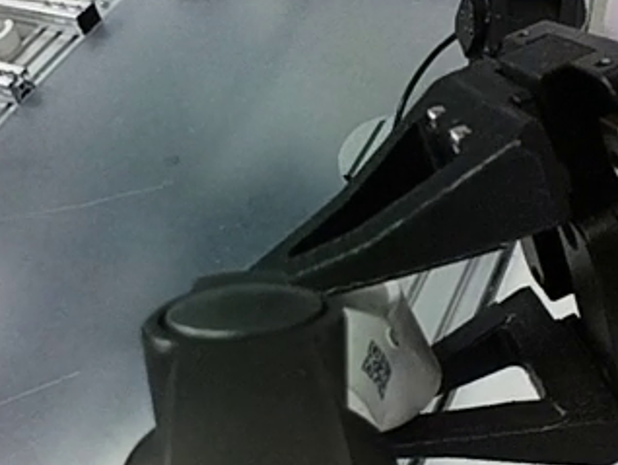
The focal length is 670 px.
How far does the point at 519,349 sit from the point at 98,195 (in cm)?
45.6

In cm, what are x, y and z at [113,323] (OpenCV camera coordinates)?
(-14.7, 6.8, 48.5)

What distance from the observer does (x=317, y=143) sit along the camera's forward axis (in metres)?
0.566

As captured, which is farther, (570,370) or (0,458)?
(0,458)

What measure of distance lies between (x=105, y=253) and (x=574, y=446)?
43.8 cm

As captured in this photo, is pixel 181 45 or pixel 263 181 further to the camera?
pixel 181 45

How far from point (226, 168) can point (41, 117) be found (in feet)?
0.748

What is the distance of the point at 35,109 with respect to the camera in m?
0.652

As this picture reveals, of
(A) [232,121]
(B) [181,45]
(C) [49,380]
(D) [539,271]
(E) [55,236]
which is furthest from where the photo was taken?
(B) [181,45]

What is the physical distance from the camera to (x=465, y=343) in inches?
7.86

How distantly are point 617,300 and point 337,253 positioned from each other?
0.063m

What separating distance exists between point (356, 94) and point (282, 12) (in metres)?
0.159

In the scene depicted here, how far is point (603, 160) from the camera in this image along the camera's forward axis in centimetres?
14.0

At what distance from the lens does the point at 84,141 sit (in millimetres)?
610

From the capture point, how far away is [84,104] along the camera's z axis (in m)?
0.644

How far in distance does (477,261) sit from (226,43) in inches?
13.88

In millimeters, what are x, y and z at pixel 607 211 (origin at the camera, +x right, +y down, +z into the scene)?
(64, -5, 134)

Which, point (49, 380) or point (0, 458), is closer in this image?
point (0, 458)

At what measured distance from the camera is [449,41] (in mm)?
617

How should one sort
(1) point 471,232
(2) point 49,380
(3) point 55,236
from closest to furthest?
1. (1) point 471,232
2. (2) point 49,380
3. (3) point 55,236

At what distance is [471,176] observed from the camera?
5.01 inches

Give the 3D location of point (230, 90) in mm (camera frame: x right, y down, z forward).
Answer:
(-74, -134, 622)

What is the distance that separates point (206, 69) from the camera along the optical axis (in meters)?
0.646
